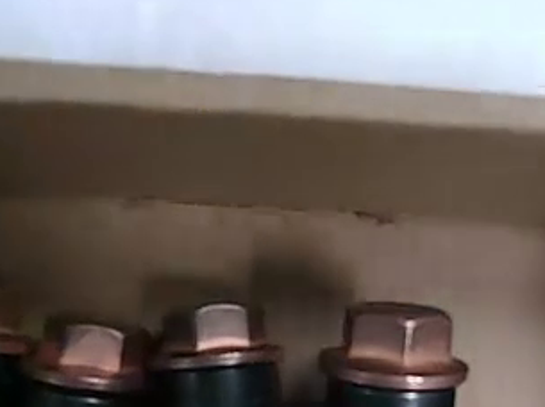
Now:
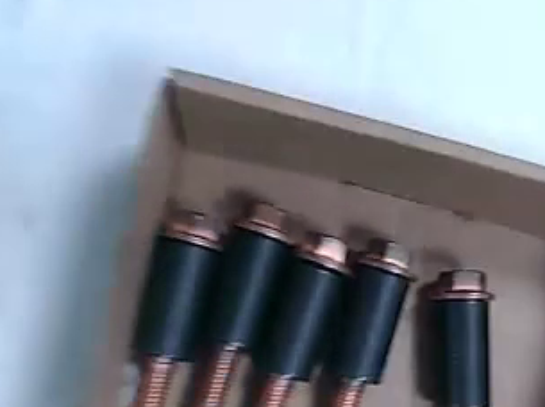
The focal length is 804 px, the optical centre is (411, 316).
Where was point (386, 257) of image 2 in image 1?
[206, 341]
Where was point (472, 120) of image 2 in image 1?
[361, 28]
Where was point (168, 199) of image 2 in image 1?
out of view
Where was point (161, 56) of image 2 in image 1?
out of view
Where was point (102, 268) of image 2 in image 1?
out of view
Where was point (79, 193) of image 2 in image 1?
out of view
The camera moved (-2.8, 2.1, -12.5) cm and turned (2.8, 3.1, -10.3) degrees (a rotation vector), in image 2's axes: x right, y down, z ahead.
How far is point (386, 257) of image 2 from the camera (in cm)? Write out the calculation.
Match in image 1: (206, 341)
Lens distortion: small
Without the rotation = (206, 341) rotated by (-2.8, -3.1, 10.3) degrees = (154, 339)
Parallax in x = 154 - 386 = -232 px
Pixels from centre = 154 - 411 = -257 px
Depth = (focal length * move right - pixels from centre * move ahead) / parallax = (804 * (-2.8) - (-257) * (-12.5)) / (-232) = (-2251.2 - 3212.5) / (-232) = -5463.7 / (-232) = 23.6 cm
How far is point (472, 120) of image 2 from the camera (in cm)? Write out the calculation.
Match in image 1: (361, 28)
Lens distortion: small
Without the rotation = (361, 28) rotated by (-2.8, -3.1, 10.3) degrees = (367, 63)
Parallax in x = 367 - 472 = -105 px
Pixels from centre = 367 - 411 = -44 px
Depth = (focal length * move right - pixels from centre * move ahead) / parallax = (804 * (-2.8) - (-44) * (-12.5)) / (-105) = (-2251.2 - 550) / (-105) = -2801.2 / (-105) = 26.7 cm
